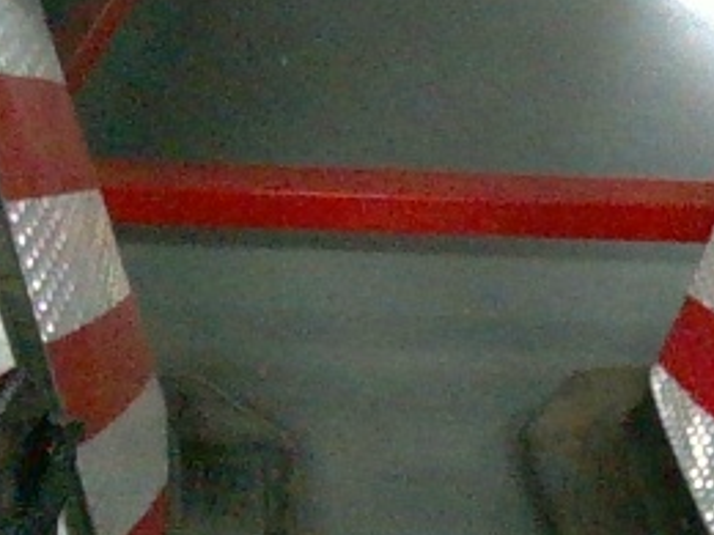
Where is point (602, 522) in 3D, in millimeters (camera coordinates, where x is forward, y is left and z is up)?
(767, -168, -173)

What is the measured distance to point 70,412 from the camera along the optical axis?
51.1 cm

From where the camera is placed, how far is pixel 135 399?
0.634 meters

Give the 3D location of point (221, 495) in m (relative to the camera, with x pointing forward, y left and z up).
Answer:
(0.744, 0.087, -0.147)

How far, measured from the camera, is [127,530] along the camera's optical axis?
23.63 inches

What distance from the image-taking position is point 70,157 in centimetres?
55.1

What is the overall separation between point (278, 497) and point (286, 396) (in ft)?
0.493

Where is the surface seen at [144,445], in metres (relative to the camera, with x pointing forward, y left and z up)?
(0.644, 0.119, -0.099)

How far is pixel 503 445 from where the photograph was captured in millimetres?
852

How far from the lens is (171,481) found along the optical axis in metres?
0.745

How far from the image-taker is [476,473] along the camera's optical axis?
0.829 m

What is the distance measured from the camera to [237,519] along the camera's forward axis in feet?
2.389

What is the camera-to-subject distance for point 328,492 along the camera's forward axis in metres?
0.816
